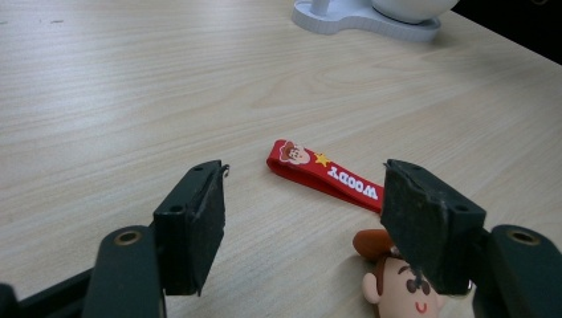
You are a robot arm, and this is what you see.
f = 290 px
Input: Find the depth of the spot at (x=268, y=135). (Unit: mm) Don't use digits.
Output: One hundred eighty-eight millimetres.
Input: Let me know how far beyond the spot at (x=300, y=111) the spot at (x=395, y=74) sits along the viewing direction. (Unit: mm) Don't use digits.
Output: Seventy-nine millimetres.
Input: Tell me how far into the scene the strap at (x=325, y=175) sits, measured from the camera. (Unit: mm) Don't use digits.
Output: One hundred fifty-six millimetres.
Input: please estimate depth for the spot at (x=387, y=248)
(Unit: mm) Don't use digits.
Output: One hundred eighteen millimetres.
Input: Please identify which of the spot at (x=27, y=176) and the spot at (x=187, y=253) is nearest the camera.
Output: The spot at (x=187, y=253).
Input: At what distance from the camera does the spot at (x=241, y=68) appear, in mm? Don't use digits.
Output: Two hundred thirty-seven millimetres.
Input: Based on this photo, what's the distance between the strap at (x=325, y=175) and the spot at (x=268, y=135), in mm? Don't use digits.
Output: Fifty-one millimetres.
